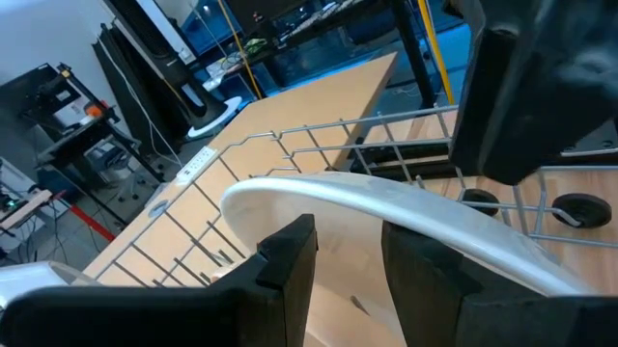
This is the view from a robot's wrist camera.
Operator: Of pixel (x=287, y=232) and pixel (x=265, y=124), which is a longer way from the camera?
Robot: pixel (x=265, y=124)
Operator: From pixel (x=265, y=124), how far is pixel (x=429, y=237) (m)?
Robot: about 1.028 m
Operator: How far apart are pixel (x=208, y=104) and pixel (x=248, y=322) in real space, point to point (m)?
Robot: about 1.936 m
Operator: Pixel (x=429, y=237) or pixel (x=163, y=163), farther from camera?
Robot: pixel (x=163, y=163)
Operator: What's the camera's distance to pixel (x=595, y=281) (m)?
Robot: about 0.272 m
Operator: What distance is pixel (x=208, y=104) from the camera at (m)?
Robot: about 1.826 m
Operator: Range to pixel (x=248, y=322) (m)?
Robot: about 0.039 m
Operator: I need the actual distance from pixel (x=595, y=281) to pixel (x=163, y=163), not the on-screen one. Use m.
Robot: about 3.875 m
